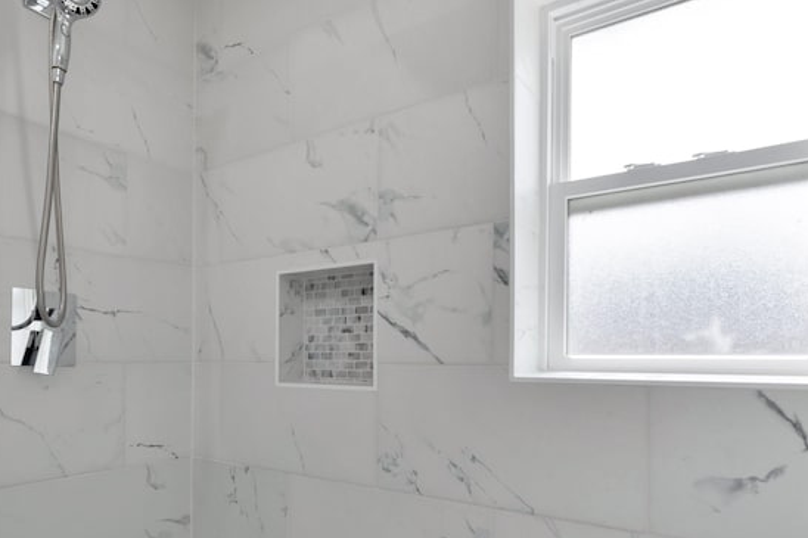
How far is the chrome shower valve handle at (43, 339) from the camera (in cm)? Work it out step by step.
Edges: (47, 291), (46, 375)
True size ~ 20.9 cm
Size in the image = sqrt((47 - 46)**2 + (375 - 291)**2) = 84 px
Focal length ~ 590 px
Depth = focal length * true size / size in the image = 590 * 20.9 / 84 = 146.8 cm
